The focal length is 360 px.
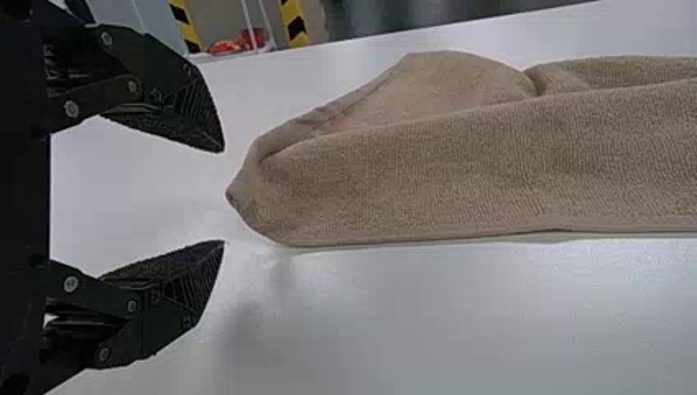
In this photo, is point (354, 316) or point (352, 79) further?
point (352, 79)

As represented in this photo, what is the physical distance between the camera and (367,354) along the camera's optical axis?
0.16m

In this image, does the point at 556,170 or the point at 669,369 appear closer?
the point at 669,369

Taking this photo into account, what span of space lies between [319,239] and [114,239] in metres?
0.16

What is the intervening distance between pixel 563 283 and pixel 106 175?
0.39m

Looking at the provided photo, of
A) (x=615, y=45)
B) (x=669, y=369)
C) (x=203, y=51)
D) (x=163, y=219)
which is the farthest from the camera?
(x=203, y=51)

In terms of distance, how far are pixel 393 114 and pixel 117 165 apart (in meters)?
0.28

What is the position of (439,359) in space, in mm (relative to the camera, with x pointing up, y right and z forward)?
(-71, 40, 154)

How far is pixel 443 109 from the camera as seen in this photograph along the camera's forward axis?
11.99 inches

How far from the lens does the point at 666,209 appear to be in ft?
0.62

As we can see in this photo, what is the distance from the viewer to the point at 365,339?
0.17 m

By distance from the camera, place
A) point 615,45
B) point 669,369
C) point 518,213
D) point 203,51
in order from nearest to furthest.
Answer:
1. point 669,369
2. point 518,213
3. point 615,45
4. point 203,51

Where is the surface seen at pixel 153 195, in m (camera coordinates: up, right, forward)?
(0.001, -0.165, 0.300)

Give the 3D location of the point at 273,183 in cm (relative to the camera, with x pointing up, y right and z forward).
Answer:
(0.9, -5.2, 24.5)

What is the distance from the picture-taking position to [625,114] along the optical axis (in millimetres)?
223

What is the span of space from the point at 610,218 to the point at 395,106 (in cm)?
19.7

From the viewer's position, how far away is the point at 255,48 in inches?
71.88

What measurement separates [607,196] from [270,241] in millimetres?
205

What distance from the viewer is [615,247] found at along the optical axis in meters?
0.18

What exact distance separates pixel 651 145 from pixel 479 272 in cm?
13.8

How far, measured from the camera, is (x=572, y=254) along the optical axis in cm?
18.3

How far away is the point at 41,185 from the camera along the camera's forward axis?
0.308 feet

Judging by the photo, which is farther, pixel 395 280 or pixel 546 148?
pixel 546 148
